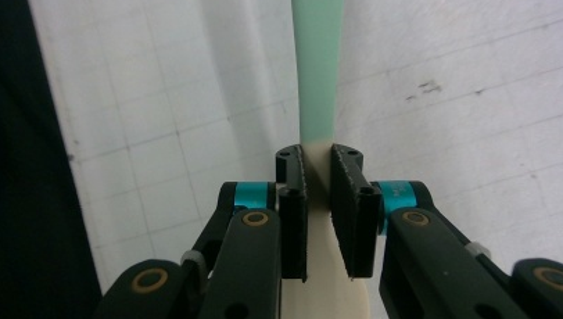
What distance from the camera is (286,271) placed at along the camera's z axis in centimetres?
7.6

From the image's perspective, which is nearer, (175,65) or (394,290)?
(394,290)

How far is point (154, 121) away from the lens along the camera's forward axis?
0.136 metres

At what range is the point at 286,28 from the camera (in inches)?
5.32

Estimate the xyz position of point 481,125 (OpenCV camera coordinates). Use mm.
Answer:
(87, -15, 128)

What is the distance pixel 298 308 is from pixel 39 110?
0.472ft

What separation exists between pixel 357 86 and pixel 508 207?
8.2 cm

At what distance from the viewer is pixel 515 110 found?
0.128 m

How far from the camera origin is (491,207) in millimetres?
126

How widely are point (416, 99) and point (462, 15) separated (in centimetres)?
4.3

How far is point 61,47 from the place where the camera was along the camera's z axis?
141mm

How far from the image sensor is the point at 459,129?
129mm

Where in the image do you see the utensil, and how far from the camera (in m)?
(318, 70), 0.093 m

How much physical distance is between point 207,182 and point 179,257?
0.115 feet

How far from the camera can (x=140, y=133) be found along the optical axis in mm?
137

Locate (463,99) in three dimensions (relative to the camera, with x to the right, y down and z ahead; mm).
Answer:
(79, -26, 129)

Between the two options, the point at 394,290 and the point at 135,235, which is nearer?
the point at 394,290
